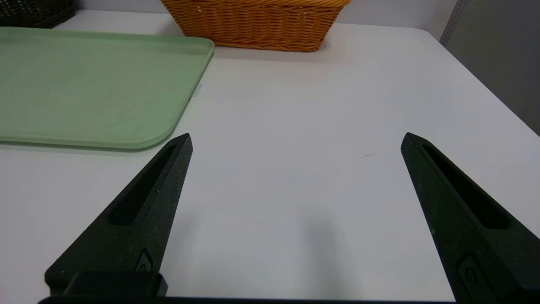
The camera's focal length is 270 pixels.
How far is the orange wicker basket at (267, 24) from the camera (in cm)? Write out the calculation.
Actual span ≈ 23.9 cm
Edges: (179, 25), (331, 25)
Span in pixels = 331 - 179 = 152 px
Depth = focal length · actual span / span in pixels = 270 · 23.9 / 152 = 42.5 cm
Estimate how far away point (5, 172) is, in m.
0.236
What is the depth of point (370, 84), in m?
0.379
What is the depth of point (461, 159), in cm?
27.2
